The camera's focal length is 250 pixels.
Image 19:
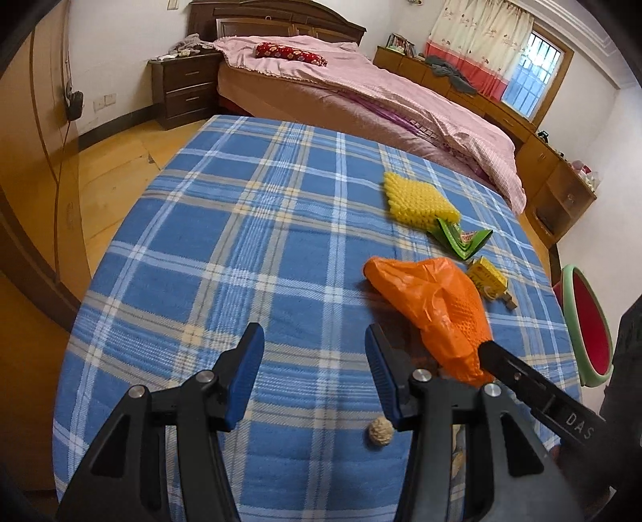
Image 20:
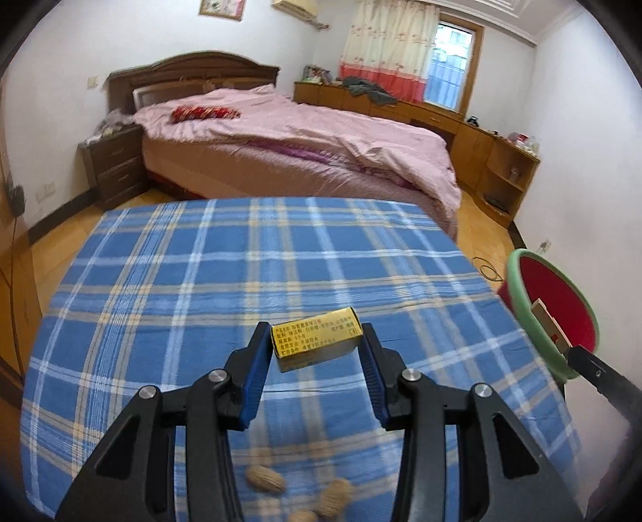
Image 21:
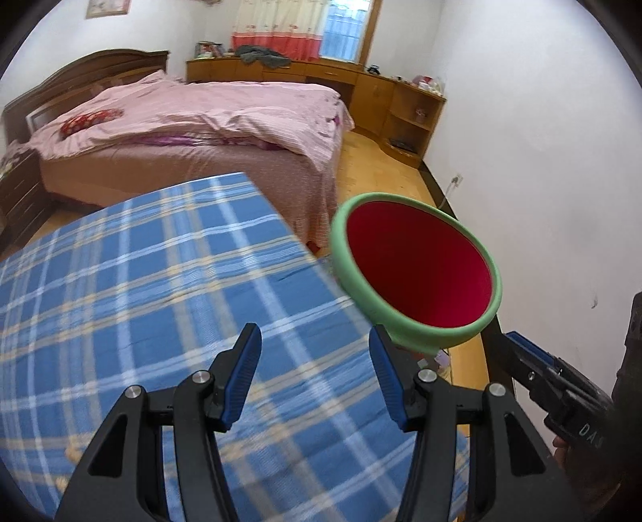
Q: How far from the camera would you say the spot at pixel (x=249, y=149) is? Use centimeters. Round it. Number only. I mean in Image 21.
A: 72
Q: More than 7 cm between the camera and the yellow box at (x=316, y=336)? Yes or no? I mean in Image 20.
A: yes
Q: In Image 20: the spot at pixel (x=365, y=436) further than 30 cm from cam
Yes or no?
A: no
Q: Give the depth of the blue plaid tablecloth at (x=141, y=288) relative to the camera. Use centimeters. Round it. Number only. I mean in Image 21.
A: 21
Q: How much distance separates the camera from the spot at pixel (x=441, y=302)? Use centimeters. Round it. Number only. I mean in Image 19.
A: 15
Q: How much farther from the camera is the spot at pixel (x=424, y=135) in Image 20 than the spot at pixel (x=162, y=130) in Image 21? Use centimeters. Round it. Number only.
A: 87
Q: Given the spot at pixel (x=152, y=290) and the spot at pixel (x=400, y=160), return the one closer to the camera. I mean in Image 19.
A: spot at pixel (x=152, y=290)
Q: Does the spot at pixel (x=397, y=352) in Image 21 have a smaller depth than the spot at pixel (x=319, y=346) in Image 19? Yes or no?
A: yes
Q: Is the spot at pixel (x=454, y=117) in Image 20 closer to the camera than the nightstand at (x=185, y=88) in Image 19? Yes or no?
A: no
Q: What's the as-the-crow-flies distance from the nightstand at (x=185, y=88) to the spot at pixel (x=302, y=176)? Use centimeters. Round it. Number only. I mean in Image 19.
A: 158
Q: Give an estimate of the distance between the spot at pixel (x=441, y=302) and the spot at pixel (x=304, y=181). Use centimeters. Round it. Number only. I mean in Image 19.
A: 18
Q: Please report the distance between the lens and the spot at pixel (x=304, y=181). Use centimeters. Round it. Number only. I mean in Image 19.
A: 25
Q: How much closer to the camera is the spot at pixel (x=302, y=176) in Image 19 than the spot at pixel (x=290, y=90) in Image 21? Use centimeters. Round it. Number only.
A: 115
